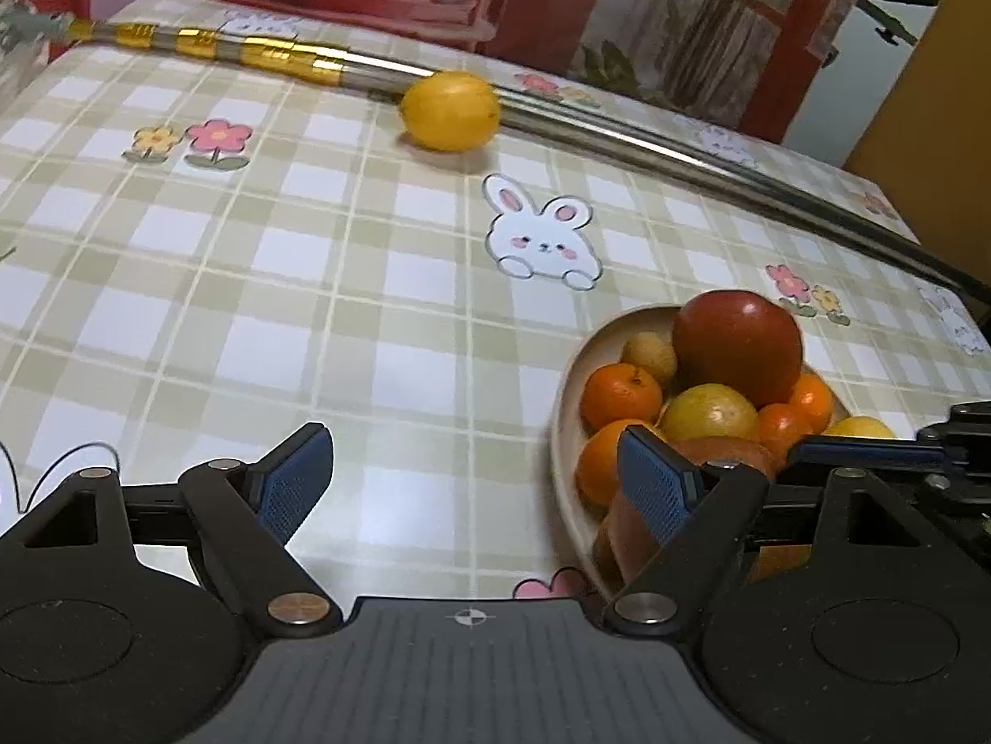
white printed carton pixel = no white printed carton in this image
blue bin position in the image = not in this picture
camera-to-long steel rod at column 681, row 156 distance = 44.2 cm
width across the lone lemon = 6.4 cm
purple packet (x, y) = not in frame
